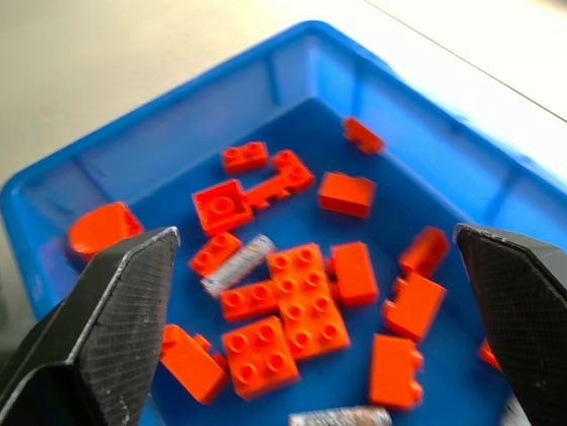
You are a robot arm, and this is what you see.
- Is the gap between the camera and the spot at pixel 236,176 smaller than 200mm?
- no
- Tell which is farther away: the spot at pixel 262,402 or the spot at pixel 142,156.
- the spot at pixel 142,156
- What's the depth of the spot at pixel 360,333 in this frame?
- 211mm
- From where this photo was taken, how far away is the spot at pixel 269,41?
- 273mm
